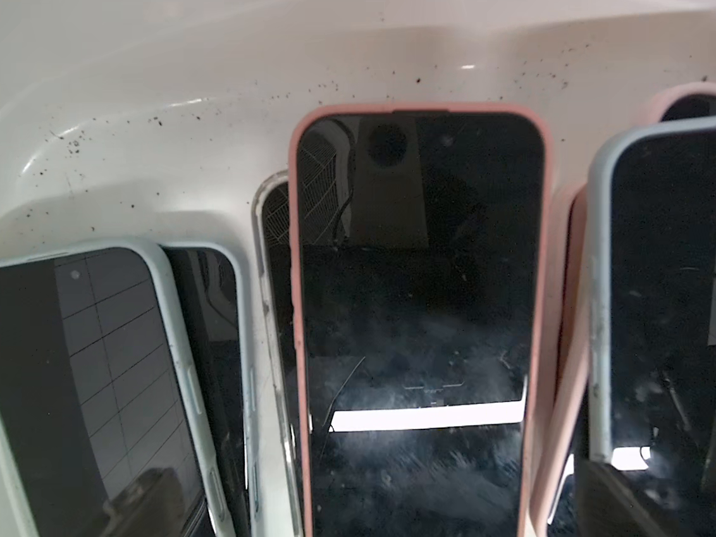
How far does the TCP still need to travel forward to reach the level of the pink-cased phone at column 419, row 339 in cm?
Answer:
Something like 4.1cm.
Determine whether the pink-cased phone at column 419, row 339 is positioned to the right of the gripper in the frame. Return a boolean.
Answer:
true
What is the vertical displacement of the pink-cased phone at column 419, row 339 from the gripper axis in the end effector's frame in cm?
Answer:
Target offset 0.3cm up.
